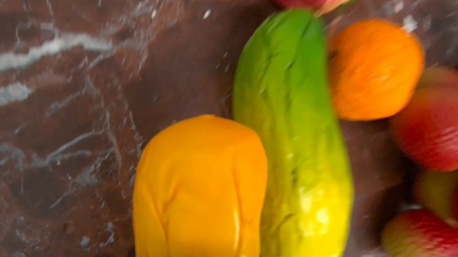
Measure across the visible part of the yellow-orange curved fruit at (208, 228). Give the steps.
Real size ≈ 3.5 cm
Edge pixels: (134, 227), (259, 229)
Size in the image = √((259 - 134)² + (229 - 227)²) = 125 px
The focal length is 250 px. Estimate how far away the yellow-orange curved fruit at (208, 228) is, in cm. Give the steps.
Depth = focal length · real size / size in the image = 250 · 3.5 / 125 = 7.0 cm
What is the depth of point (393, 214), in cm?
16.7
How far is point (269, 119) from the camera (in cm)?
10.9
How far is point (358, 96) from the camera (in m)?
0.123
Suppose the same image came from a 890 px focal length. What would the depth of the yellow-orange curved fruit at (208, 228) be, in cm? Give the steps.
Depth = focal length · real size / size in the image = 890 · 3.5 / 125 = 24.9 cm
